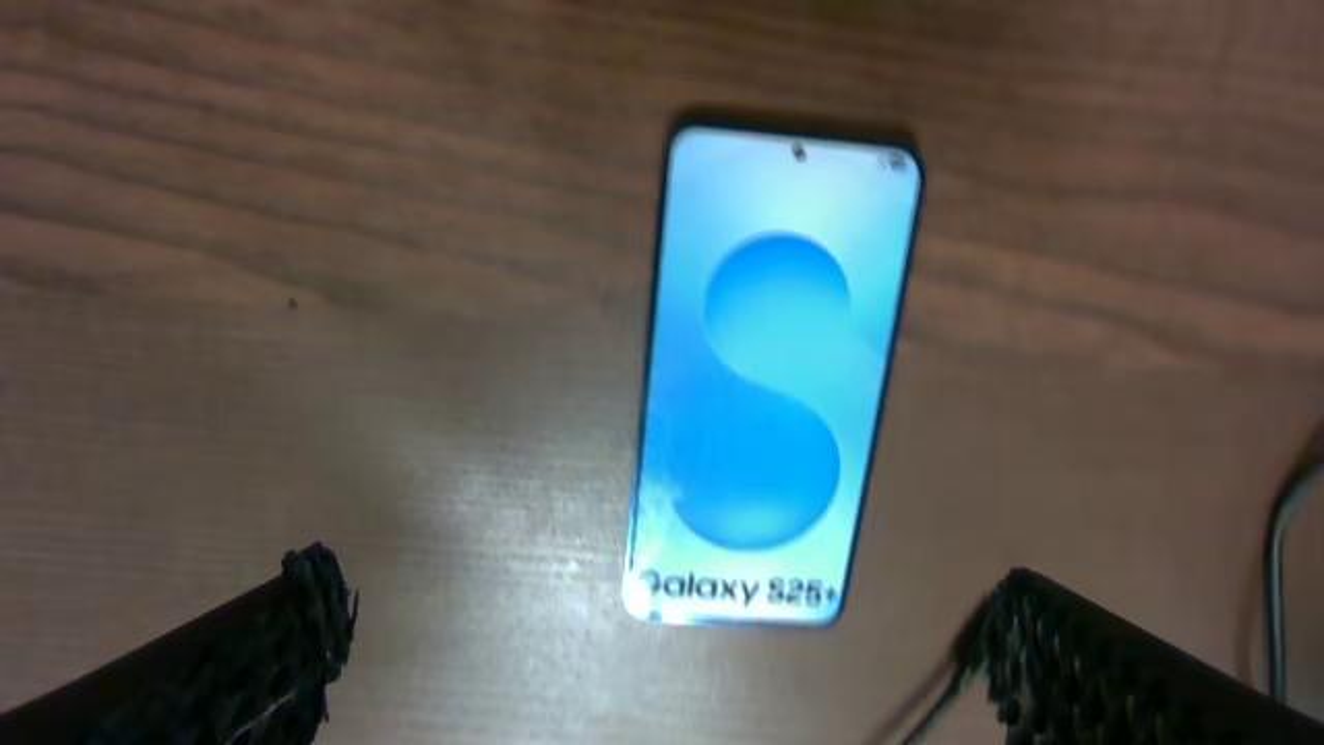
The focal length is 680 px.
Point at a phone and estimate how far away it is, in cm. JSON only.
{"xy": [789, 214], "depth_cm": 18.9}
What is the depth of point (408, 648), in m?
0.232
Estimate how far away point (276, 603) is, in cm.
8.4
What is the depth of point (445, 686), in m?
0.237
